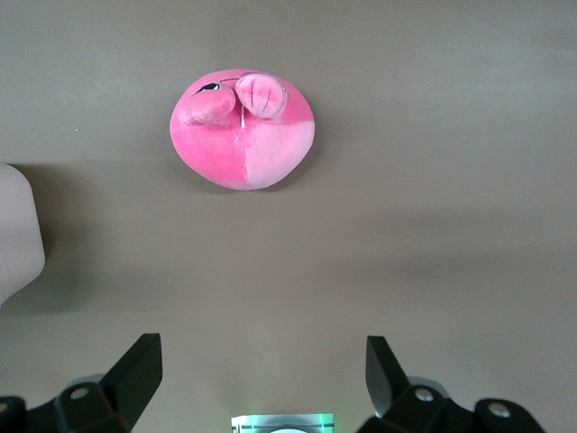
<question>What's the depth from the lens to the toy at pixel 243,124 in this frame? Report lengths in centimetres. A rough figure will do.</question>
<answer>39 centimetres</answer>
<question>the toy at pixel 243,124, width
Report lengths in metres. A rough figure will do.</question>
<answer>0.16 metres</answer>
